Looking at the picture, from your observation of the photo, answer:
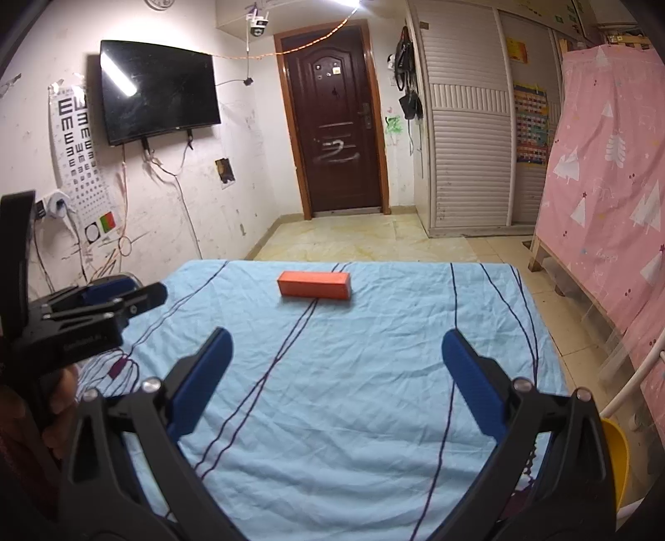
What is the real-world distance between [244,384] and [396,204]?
2546mm

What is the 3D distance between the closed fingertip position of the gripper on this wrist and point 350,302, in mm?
174

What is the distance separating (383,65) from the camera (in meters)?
1.807

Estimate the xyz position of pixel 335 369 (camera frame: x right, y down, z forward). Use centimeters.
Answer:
(-0.1, 9.8, 22.0)

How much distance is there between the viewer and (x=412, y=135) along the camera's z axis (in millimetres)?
1953

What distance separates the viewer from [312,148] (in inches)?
93.21

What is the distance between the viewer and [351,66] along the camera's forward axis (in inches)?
75.13

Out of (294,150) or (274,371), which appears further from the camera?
(294,150)

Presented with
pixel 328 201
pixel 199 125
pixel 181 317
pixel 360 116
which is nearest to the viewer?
pixel 181 317

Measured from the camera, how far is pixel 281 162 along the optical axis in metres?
2.421

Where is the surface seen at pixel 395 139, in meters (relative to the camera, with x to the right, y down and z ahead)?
(0.553, -1.164, 2.182)

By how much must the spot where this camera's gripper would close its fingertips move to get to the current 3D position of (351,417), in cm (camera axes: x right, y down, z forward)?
(1.1, 8.5, 4.5)

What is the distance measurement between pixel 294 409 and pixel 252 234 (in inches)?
81.98

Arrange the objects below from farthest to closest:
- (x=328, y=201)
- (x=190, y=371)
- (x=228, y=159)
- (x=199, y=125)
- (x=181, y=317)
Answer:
1. (x=328, y=201)
2. (x=228, y=159)
3. (x=199, y=125)
4. (x=181, y=317)
5. (x=190, y=371)

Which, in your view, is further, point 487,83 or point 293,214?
point 293,214

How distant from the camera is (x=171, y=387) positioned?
6.5cm

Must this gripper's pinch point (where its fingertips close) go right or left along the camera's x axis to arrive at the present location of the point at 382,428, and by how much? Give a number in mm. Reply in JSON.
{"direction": "right", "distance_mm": 33}

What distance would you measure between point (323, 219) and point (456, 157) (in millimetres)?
1465

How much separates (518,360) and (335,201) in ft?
8.375

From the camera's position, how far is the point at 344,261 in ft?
6.171

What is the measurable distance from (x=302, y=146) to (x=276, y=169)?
361 millimetres

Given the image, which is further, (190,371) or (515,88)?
(515,88)

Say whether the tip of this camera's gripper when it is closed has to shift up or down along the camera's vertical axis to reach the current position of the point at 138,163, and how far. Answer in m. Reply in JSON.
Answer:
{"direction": "up", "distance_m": 0.511}

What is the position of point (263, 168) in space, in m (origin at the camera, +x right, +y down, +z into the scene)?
(-0.721, -0.927, 2.347)

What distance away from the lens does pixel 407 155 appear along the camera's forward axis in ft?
7.365

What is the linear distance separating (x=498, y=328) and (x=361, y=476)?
194 mm

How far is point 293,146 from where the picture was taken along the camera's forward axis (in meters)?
2.318
